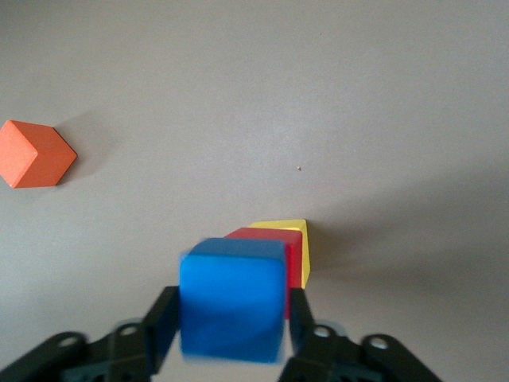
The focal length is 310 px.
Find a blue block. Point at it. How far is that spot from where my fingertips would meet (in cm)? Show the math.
Where the fingertips would meet: at (236, 304), depth ≈ 16.4 cm
Blue block: at (232, 299), depth ≈ 13.5 cm
Ahead = object depth - fingertip depth = 13.5 - 16.4 = -2.9 cm
Right of the fingertips ≈ 0.0 cm
Down from the fingertips ≈ -1.2 cm
Total distance = √(ahead² + right² + down²) = √((-2.9)² + 0.0² + (-1.2)²) = 3.1 cm
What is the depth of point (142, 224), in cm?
32.9
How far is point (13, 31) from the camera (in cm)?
35.8
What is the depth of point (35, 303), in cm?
37.4
